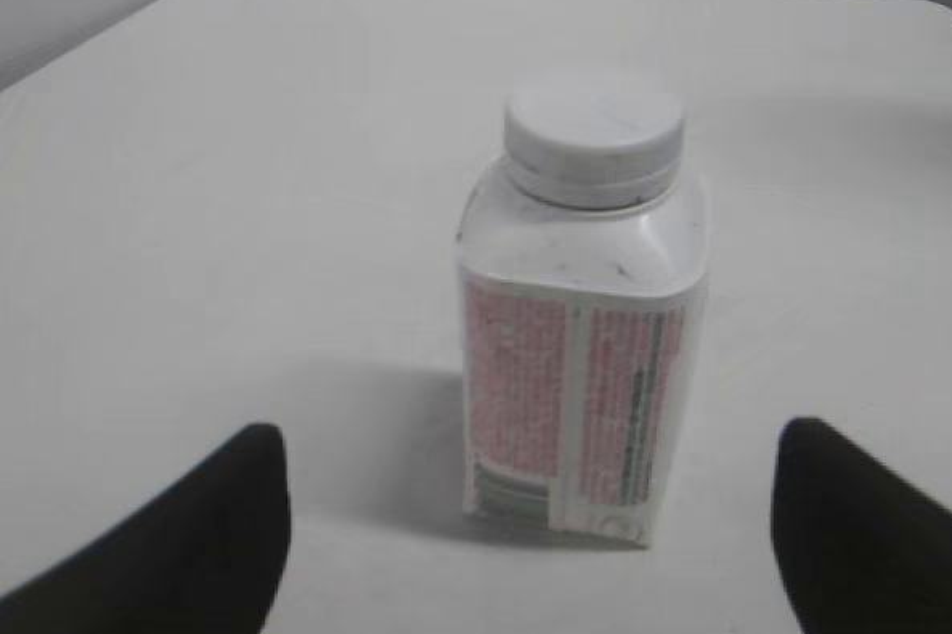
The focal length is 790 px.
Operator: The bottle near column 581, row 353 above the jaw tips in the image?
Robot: yes
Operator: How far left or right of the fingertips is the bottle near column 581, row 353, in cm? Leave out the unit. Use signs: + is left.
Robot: -1.2
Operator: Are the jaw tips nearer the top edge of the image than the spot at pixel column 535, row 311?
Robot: no
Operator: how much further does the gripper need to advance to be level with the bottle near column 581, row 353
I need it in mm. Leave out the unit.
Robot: 52
